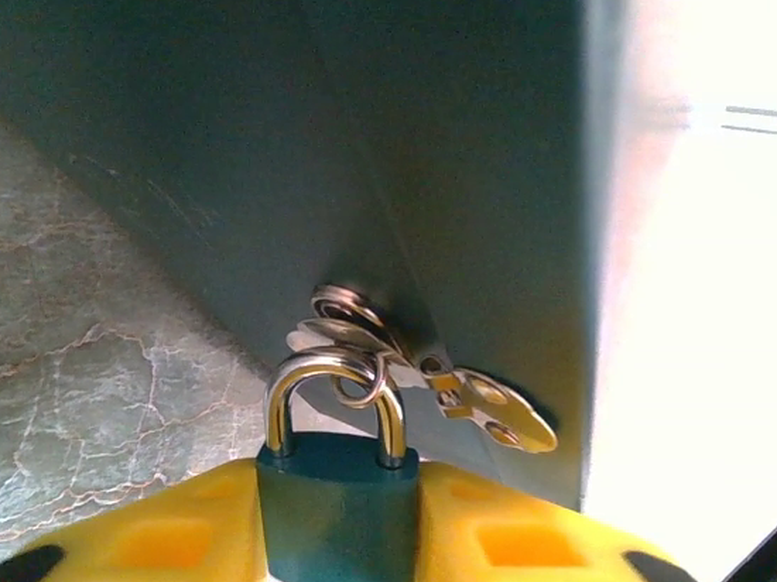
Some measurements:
Prompt: In the wrist camera image, what side-to-side and up-down translation aligns the tool tip with the silver shackle located at [342, 362] (cm)? Answer in a sentence.
Response: The move is 0.0 centimeters to the right and 3.0 centimeters up.

Prompt: how far to the padlock located at [338, 496] from the fingertips
(Unit: cm) Tell me briefly.
Response: Something like 1.5 centimeters.

Prompt: What's the depth of the silver shackle located at [342, 362] in this frame (cm)? Answer in a sentence.
Response: It's 7.5 centimeters away.

